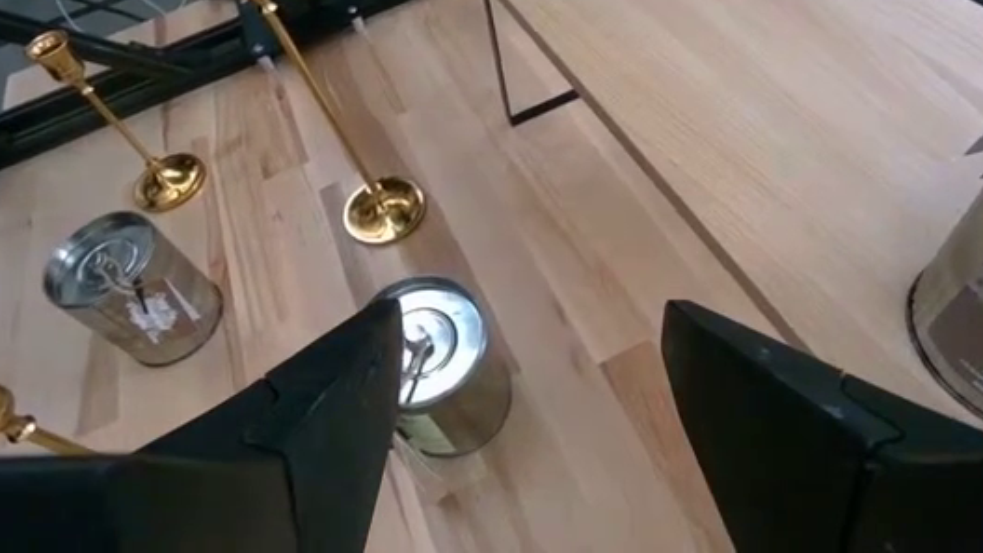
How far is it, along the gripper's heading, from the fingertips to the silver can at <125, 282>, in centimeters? 24.6 centimeters
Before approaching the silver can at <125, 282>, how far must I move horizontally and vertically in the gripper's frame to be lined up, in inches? left by 9.5 inches, down by 4.5 inches
